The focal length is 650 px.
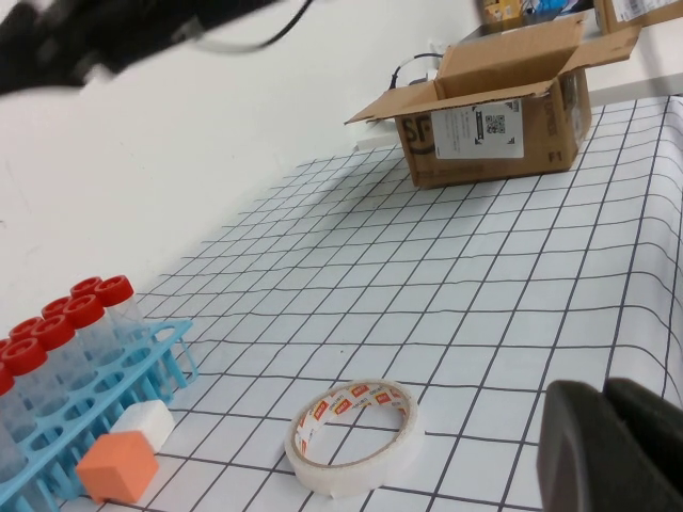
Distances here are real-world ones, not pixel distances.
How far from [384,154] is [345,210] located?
23.1 centimetres

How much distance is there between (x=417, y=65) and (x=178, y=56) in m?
0.91

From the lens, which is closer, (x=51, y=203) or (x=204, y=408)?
(x=204, y=408)

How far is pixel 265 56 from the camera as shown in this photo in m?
1.13

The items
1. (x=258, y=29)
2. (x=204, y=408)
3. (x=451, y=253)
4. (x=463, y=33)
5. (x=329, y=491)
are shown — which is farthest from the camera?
(x=463, y=33)

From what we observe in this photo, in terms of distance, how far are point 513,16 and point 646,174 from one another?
185.1 centimetres

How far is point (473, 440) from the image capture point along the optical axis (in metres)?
0.41

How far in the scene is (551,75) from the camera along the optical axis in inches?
33.52

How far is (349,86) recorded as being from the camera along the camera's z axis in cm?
140.8

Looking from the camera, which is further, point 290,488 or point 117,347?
point 117,347

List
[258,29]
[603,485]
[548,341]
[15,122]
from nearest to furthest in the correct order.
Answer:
1. [603,485]
2. [548,341]
3. [15,122]
4. [258,29]

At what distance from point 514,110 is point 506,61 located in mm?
166

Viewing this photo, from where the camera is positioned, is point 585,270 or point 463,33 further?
point 463,33

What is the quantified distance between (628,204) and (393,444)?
38.1cm

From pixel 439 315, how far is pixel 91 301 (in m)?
0.29

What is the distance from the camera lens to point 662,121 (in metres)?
0.82

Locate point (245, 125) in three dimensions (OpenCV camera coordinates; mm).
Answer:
(-164, -228, 1086)

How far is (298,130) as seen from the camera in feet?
4.02

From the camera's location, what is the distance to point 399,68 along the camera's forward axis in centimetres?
158.8

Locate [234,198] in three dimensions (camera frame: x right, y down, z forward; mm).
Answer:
(-179, -103, 1056)

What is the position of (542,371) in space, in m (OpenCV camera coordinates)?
(0.136, 0.076, 0.449)

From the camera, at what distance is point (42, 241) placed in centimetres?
75.4

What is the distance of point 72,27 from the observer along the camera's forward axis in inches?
31.08
